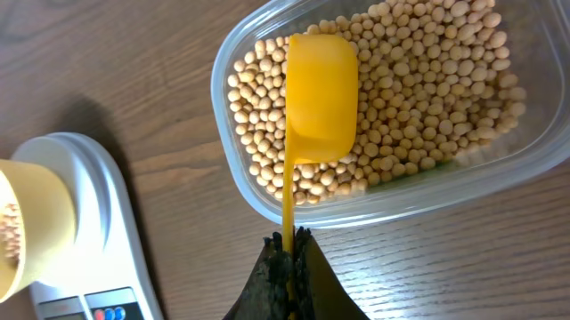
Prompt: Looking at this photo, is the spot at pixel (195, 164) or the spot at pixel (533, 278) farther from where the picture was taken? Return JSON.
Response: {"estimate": "spot at pixel (195, 164)"}

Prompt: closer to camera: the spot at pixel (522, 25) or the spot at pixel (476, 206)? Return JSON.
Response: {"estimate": "spot at pixel (522, 25)"}

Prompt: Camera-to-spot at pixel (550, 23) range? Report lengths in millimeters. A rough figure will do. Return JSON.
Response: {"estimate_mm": 112}

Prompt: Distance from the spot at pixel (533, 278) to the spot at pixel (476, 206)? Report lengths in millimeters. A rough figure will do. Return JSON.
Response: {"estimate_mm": 51}

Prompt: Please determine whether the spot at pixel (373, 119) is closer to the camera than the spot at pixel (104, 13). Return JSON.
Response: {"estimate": true}

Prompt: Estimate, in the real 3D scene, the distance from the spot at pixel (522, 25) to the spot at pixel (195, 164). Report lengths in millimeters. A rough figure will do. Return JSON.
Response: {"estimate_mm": 230}

